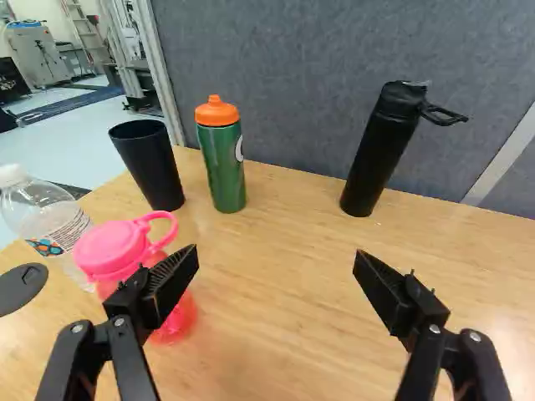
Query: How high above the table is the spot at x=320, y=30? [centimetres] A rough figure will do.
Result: 30
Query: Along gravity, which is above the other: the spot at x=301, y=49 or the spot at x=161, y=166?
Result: spot at x=301, y=49
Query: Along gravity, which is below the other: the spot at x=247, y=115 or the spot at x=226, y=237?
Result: spot at x=226, y=237
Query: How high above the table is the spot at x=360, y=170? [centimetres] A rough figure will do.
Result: 11
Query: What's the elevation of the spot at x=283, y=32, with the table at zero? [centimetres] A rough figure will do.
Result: 30
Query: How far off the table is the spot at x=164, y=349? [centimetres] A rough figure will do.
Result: 0
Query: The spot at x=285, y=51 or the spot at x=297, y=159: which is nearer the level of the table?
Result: spot at x=297, y=159
